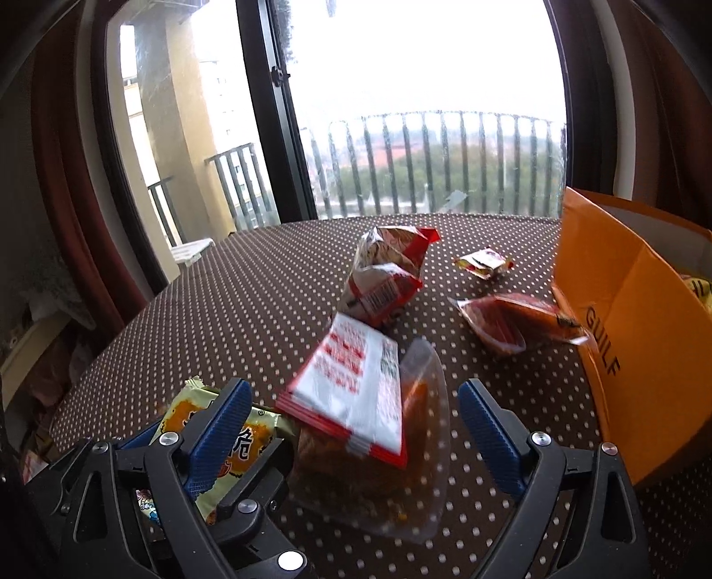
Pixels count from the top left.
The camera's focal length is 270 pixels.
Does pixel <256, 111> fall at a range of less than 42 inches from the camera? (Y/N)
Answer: Y.
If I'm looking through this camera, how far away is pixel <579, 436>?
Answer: 4.9 inches.
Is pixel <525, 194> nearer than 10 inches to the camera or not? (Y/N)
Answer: N.
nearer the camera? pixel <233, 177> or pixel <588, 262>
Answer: Pixel <588, 262>.
